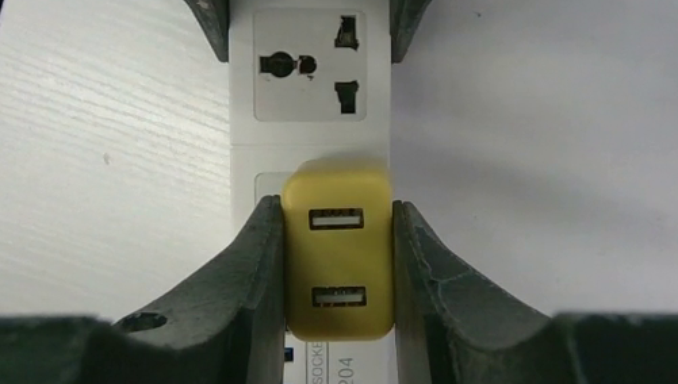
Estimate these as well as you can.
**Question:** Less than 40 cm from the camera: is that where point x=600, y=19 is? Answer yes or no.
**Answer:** Yes.

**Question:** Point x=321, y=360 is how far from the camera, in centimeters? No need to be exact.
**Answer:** About 19 cm.

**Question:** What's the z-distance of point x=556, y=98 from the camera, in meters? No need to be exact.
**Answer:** About 0.20 m.

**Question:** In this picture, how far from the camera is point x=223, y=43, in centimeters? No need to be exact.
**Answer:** About 18 cm.

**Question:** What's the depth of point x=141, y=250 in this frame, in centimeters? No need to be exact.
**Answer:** About 22 cm.

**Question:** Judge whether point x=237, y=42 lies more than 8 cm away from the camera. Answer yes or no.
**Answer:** Yes.

